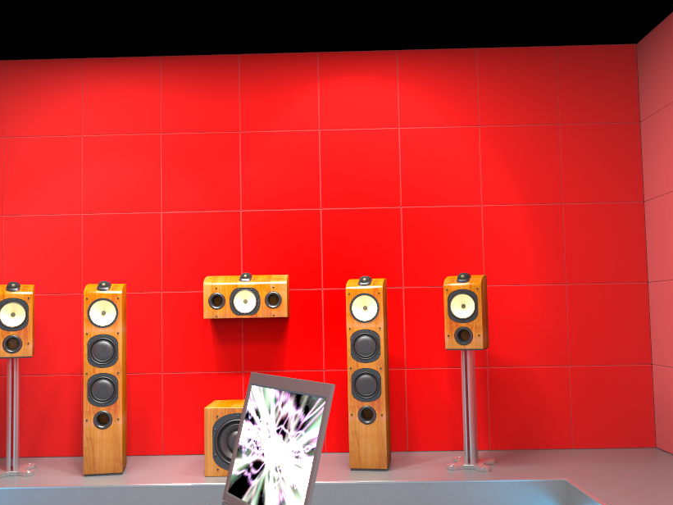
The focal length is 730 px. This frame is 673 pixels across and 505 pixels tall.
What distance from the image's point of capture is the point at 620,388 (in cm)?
446

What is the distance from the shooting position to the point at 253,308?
424 centimetres

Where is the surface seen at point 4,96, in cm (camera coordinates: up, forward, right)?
(99, 458, -211)

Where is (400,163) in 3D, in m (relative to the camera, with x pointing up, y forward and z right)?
(0.56, 4.57, 0.40)

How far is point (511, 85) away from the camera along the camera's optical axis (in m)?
4.61

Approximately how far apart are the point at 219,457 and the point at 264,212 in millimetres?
1525

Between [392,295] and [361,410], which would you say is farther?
[392,295]

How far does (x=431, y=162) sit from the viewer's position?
15.0ft

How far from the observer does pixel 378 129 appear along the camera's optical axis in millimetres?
4580

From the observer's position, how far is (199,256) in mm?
4506

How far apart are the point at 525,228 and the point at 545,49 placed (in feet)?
3.73

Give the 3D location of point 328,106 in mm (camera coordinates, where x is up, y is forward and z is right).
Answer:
(920, 4592, -52)

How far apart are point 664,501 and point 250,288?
2.38 meters

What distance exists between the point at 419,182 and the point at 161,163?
5.33 ft

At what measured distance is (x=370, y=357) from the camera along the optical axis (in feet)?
12.9

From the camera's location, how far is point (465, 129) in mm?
4586

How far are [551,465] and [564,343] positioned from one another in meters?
0.82

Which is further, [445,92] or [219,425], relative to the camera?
[445,92]

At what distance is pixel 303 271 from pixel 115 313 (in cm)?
117

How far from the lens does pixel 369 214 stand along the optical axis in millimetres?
4536

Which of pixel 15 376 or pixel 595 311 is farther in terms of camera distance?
pixel 595 311
